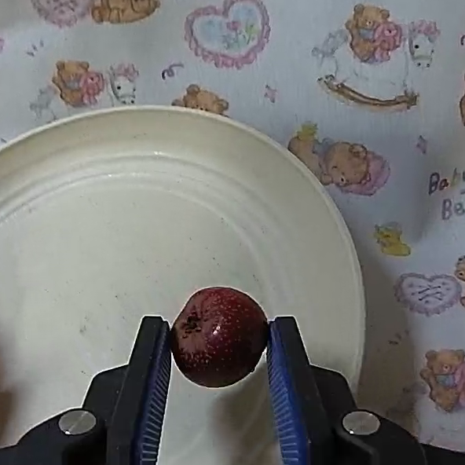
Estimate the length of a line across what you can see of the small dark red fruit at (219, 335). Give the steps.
True size ~ 2.6 cm
Endpoints: (196, 383), (241, 292)
Size in pixels = sqrt((241 - 196)**2 + (383 - 292)**2) = 102 px
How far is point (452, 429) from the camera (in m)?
0.14
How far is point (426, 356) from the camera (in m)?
0.15
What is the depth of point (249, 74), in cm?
20.4
